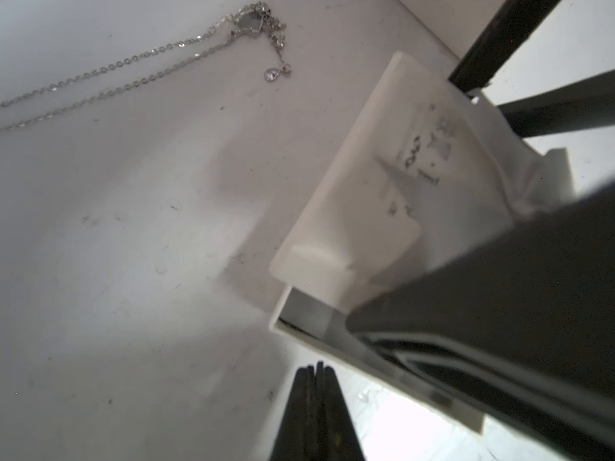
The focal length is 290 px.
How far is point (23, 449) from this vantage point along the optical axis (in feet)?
0.35

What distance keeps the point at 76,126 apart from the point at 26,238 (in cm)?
4.5

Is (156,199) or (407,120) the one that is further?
(156,199)

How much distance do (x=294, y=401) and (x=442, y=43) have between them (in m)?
0.16

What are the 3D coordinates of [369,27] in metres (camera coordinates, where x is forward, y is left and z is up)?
(0.139, -0.031, 0.094)

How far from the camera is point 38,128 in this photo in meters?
0.12

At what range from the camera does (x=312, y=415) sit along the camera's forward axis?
77mm

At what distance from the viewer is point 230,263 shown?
11.9 centimetres

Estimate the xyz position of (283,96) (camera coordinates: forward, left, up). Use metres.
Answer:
(0.131, 0.011, 0.057)

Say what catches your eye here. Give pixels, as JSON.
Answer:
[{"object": "silver necklace", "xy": [254, 24]}, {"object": "open white jewelry box", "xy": [306, 332]}]

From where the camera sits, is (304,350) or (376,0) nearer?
(304,350)

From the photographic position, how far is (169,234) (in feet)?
0.39

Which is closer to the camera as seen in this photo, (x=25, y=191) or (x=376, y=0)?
(x=25, y=191)

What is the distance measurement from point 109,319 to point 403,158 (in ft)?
0.38

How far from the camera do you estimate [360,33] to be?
0.14 meters

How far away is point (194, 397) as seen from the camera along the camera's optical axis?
11.2cm

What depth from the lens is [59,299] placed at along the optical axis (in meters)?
0.11

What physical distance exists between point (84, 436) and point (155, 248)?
6.4 cm
